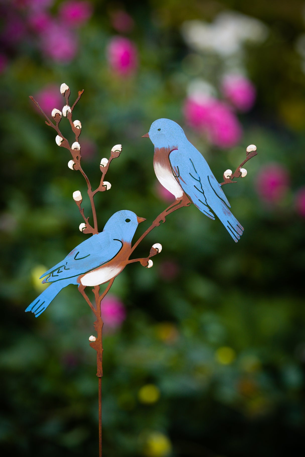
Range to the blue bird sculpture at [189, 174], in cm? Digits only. 62.7
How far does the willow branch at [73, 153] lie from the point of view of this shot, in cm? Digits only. 61.9
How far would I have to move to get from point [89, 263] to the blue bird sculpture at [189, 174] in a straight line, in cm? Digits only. 14.8
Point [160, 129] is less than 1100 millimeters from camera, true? yes
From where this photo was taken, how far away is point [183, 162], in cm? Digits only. 63.1
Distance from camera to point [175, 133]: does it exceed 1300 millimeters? no
